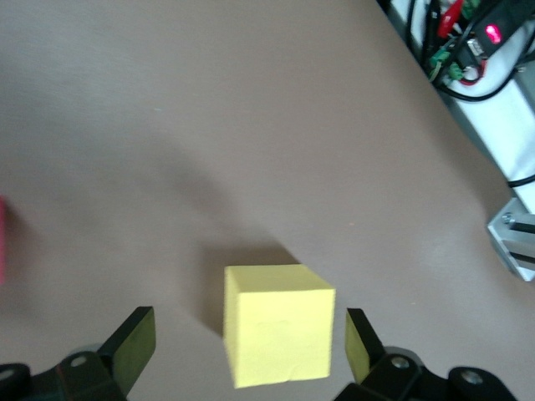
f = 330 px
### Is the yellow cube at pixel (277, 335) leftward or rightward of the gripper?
right

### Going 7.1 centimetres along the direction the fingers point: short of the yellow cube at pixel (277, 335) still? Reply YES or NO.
NO

